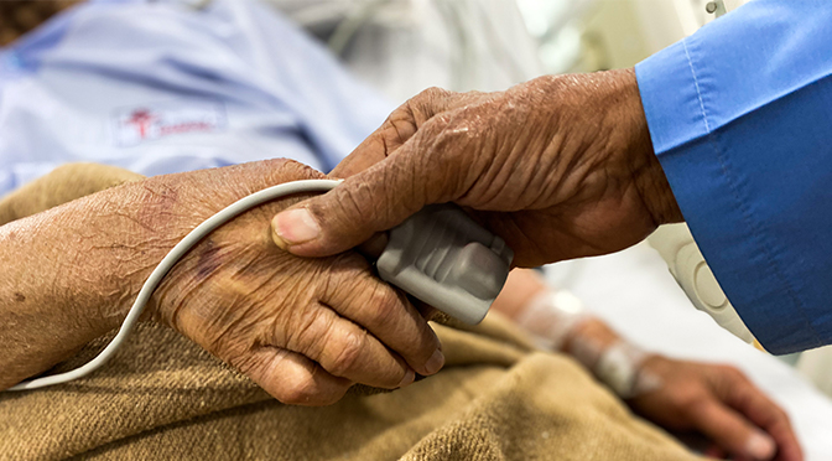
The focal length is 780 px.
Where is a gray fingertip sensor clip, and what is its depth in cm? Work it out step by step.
Pixel: (447, 262)
Edges: (390, 237), (502, 286)
Size in the image = √((502 − 390)² + (286 − 237)²) = 122 px
Physical size ≈ 5.2 cm
Distance = focal length × physical size / size in the image = 780 × 5.2 / 122 = 33.2 cm
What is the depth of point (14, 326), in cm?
34.6
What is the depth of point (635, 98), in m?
0.34
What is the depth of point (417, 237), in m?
0.33
